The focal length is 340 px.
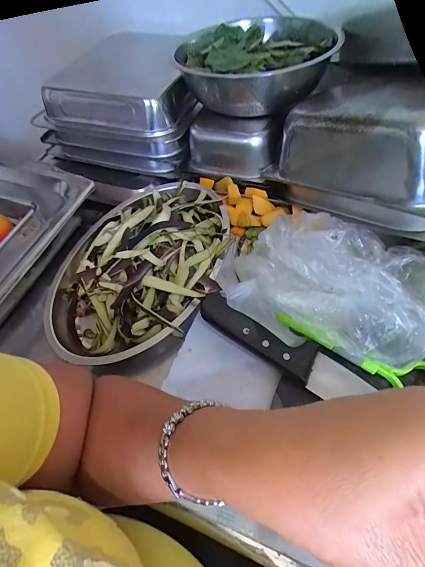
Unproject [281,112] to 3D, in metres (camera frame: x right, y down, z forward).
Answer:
(0.103, -0.256, 0.503)

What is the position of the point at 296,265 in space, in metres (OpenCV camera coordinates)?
(0.088, -0.019, 0.354)

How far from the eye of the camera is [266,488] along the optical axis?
0.436 ft

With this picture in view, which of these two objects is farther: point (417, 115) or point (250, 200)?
point (250, 200)

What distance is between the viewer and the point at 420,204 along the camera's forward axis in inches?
14.18

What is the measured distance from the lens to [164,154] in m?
0.56

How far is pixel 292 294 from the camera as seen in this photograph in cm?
33.2

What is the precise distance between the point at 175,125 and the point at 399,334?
1.449 ft

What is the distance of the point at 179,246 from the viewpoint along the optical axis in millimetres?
410

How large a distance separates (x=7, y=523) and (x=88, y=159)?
594 mm

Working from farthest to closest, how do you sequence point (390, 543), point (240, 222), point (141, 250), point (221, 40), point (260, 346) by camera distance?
point (221, 40) → point (240, 222) → point (141, 250) → point (260, 346) → point (390, 543)

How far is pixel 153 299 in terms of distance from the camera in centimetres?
40.7

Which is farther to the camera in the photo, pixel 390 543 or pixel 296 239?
pixel 296 239

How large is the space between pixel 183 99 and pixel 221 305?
1.214 ft

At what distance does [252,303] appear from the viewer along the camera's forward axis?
0.41 metres

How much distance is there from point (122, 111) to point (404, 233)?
469 millimetres

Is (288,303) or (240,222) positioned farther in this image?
(240,222)

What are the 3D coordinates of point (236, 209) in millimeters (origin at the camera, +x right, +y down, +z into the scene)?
(37, -114, 513)

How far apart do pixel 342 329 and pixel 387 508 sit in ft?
0.75

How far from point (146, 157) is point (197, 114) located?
0.390ft

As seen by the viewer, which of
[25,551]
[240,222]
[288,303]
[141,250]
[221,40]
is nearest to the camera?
[25,551]

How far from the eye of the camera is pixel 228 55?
1.874ft

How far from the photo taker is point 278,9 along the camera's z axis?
1.946 ft
